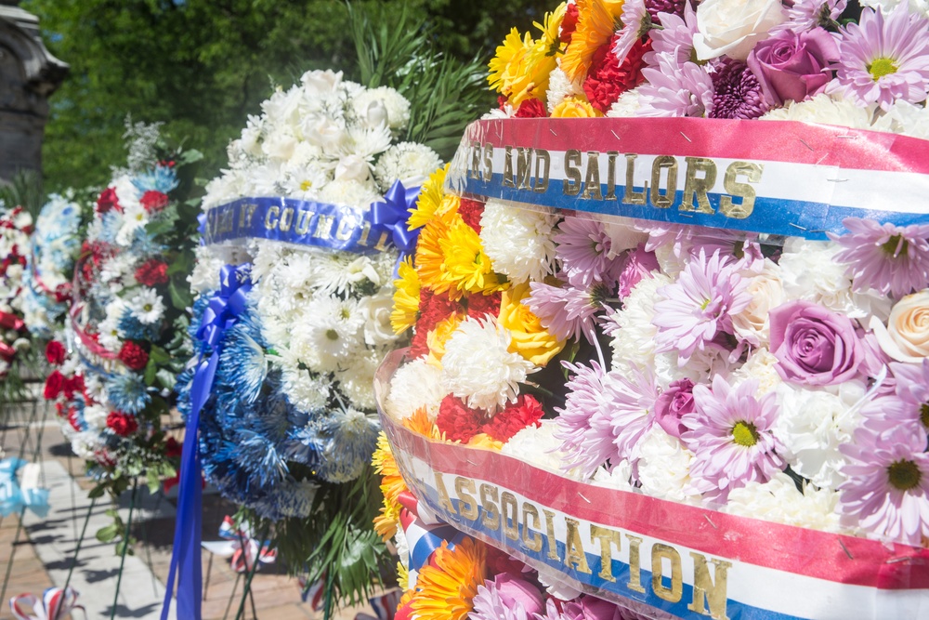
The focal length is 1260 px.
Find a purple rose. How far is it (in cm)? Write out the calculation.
Location: (793, 64)
Edges: (758, 78), (837, 47)
Size in pixels = sqrt((837 - 758)^2 + (78 - 47)^2) = 85 px
Real size ≈ 5.7 cm
Distance from the camera = focal length * real size / size in pixels = 1260 * 5.7 / 85 = 84.5 cm
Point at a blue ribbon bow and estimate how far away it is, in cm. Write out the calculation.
Location: (398, 217)
Edges: (394, 181), (395, 273)
Size in pixels = sqrt((395 - 394)^2 + (273 - 181)^2) = 92 px
Real size ≈ 10.7 cm
Distance from the camera = focal length * real size / size in pixels = 1260 * 10.7 / 92 = 146.5 cm
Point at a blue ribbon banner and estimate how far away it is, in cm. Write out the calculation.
Location: (315, 222)
Edges: (200, 222), (415, 233)
Size in pixels = sqrt((415 - 200)^2 + (233 - 222)^2) = 215 px
Real size ≈ 25.5 cm
Distance from the camera = focal length * real size / size in pixels = 1260 * 25.5 / 215 = 149.4 cm
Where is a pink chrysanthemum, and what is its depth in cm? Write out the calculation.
Location: (731, 438)
Edges: (725, 500), (736, 387)
Size in pixels = sqrt((736 - 725)^2 + (500 - 387)^2) = 114 px
Real size ≈ 7.3 cm
Distance from the camera = focal length * real size / size in pixels = 1260 * 7.3 / 114 = 80.7 cm
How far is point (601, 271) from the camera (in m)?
0.957
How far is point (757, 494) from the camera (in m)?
0.787
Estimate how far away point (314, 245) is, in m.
1.485
